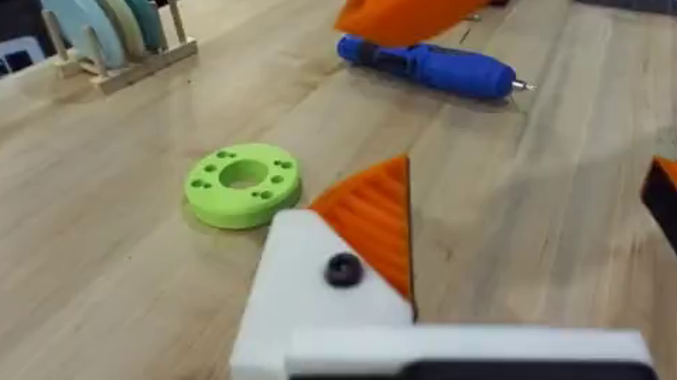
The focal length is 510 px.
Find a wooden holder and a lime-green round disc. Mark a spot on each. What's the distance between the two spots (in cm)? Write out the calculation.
Wooden holder: at (110, 79), depth: about 54.1 cm
Lime-green round disc: at (242, 182), depth: about 43.0 cm
Offset in the image plane: about 20.1 cm
Depth offset = 54.1 - 43.0 = 11.1 cm
Straight-line distance = sqrt(offset in the image plane^2 + depth offset^2) = sqrt(20.1^2 + 11.1^2) = 23.0 cm
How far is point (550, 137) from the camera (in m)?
0.506
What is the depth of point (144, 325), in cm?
32.2
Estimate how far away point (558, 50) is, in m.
0.668
